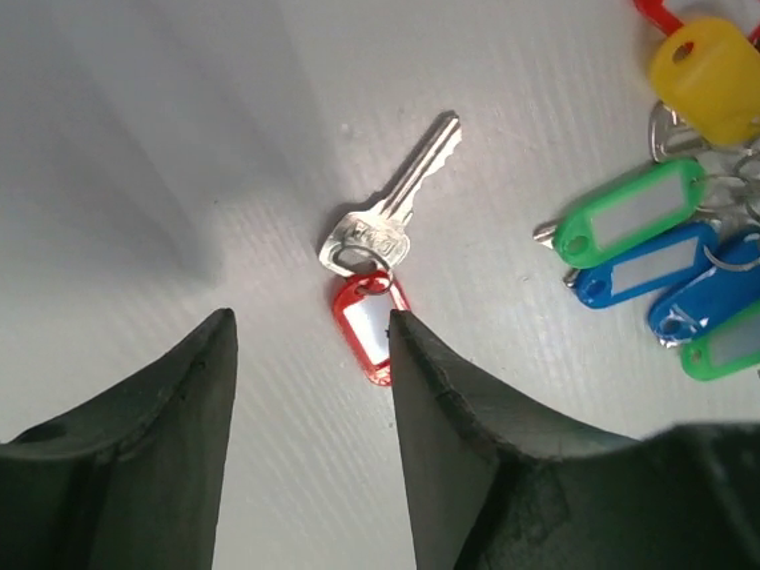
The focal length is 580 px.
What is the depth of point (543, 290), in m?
0.19
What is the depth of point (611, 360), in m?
0.21
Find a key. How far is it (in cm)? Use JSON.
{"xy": [368, 233], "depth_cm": 16.1}
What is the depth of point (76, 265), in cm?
14.9
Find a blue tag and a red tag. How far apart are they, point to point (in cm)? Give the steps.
Blue tag: pixel (654, 267), depth: about 18.6 cm
Red tag: pixel (368, 297), depth: about 17.1 cm
Difference in the image plane: about 9.5 cm
Depth difference = 18.6 - 17.1 = 1.5 cm
Total distance = sqrt(difference in the image plane^2 + depth difference^2) = sqrt(9.5^2 + 1.5^2) = 9.6 cm
